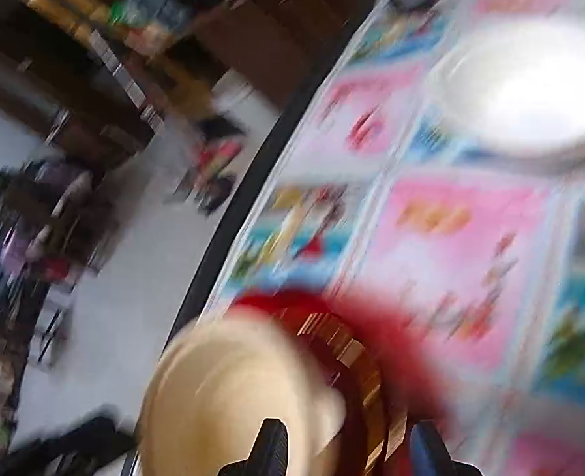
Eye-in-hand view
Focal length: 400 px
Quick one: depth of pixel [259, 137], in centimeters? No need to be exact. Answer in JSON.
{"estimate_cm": 215}
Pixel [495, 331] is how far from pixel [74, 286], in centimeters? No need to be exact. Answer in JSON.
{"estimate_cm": 368}
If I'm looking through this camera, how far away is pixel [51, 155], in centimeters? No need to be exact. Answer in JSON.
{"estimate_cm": 432}
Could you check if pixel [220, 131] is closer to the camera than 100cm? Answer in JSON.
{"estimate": false}
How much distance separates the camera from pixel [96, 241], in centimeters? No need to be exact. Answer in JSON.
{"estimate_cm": 313}
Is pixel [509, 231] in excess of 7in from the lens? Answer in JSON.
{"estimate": true}
